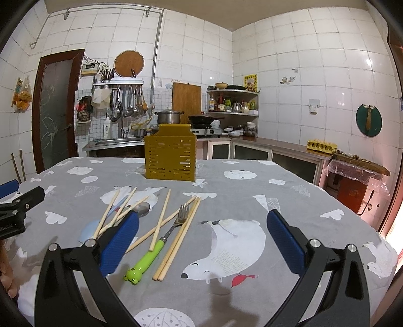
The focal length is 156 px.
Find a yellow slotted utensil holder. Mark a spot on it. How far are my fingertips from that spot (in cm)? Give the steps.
Where the fingertips would meet: pixel (203, 208), depth ≈ 12.9 cm
Yellow slotted utensil holder: pixel (170, 159), depth ≈ 44.1 cm
Forward = object depth - fingertip depth = 44.1 - 12.9 = 31.2 cm
Right of the fingertips ≈ -9.2 cm
Down from the fingertips ≈ -5.3 cm
Total distance = √(forward² + right² + down²) = √(31.2² + (-9.2)² + (-5.3)²) = 33.0 cm
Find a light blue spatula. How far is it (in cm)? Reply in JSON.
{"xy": [89, 231], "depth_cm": 19.0}
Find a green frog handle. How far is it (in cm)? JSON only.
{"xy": [155, 251], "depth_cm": 17.9}
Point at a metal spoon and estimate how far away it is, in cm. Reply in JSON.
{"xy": [141, 209], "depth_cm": 26.8}
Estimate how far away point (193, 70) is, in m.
1.89
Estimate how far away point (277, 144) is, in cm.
141.9
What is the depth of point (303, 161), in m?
1.11
